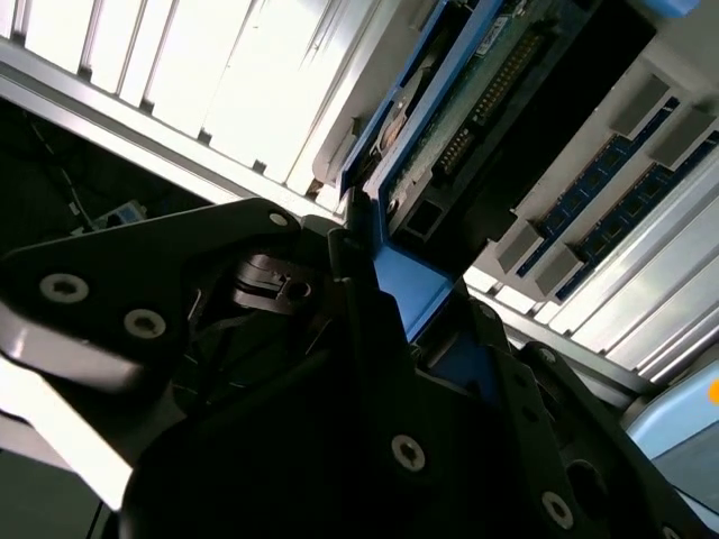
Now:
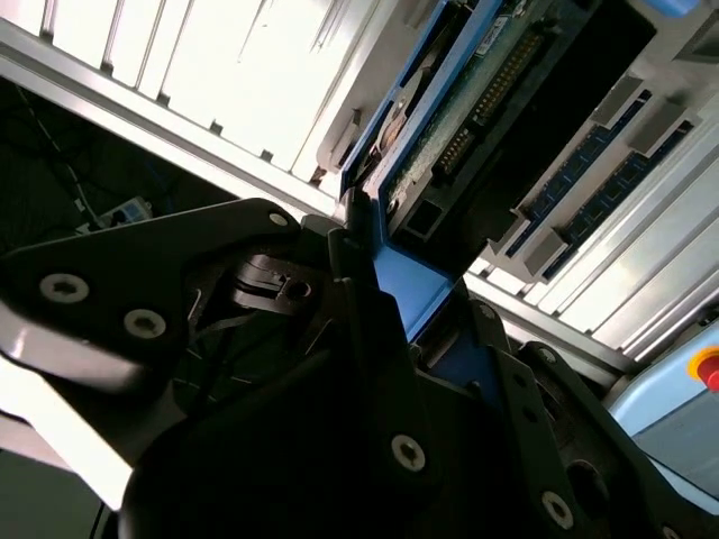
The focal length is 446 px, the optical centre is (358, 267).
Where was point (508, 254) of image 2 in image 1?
[519, 273]
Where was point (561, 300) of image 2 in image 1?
[573, 319]
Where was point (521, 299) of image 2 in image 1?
[531, 318]
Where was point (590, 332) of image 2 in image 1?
[604, 353]
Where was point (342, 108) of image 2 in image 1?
[340, 114]
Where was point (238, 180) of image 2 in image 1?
[230, 193]
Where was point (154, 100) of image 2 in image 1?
[137, 107]
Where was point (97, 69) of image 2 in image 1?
[74, 74]
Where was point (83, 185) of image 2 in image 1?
[77, 189]
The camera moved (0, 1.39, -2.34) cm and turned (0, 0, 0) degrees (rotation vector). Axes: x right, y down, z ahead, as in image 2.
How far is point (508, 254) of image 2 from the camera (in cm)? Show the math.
Same point in image 1: (519, 273)
Lens distortion: small
Without the rotation = (519, 273) rotated by (0, 0, 0) degrees = (519, 273)
Disparity in y = 273 − 254 = 19 px
Pixels from centre = 273 − 267 = 6 px
Depth = (focal length × move down − pixels from centre × move ahead) ÷ disparity = (446 × 1.39 − 6 × (-2.34)) ÷ 19 = (619.94 − (-14.04)) ÷ 19 = 633.98 ÷ 19 = 33.4 cm
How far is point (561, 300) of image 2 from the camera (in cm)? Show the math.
Same point in image 1: (573, 319)
Lens distortion: small
Without the rotation = (573, 319) rotated by (0, 0, 0) degrees = (573, 319)
Disparity in y = 319 − 300 = 19 px
Pixels from centre = 319 − 267 = 52 px
Depth = (focal length × move down − pixels from centre × move ahead) ÷ disparity = (446 × 1.39 − 52 × (-2.34)) ÷ 19 = (619.94 − (-121.68)) ÷ 19 = 741.62 ÷ 19 = 39.0 cm
